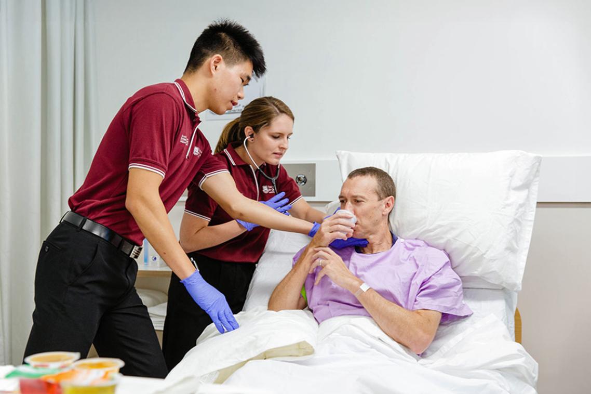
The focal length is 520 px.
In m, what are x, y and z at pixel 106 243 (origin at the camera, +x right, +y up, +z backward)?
(-0.51, -0.13, -1.42)

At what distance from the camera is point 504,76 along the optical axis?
2.19 m

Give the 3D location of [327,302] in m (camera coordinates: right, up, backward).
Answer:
(0.10, -0.34, -1.66)

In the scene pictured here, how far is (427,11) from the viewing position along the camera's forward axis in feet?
7.48

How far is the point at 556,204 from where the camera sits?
2.12m

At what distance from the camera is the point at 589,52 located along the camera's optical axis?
2098mm

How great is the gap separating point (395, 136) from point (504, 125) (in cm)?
45

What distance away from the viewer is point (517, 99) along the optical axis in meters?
2.17

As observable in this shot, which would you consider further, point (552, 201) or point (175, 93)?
point (552, 201)

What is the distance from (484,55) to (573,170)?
0.60 m

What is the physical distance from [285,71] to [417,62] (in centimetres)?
60

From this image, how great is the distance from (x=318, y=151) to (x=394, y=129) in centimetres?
36

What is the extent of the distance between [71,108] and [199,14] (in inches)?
30.3

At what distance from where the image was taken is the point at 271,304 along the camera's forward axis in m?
1.71

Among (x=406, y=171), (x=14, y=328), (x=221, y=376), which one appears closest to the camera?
(x=221, y=376)

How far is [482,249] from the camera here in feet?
5.47

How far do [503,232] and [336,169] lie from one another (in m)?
0.86

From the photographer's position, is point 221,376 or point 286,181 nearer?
point 221,376

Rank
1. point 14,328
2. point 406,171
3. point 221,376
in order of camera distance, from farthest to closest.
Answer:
point 14,328, point 406,171, point 221,376

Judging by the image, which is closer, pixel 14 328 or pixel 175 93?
pixel 175 93

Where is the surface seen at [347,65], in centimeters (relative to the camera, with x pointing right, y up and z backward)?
(24, 60, -237)

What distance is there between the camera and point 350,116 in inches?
93.2

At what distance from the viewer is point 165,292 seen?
2602mm
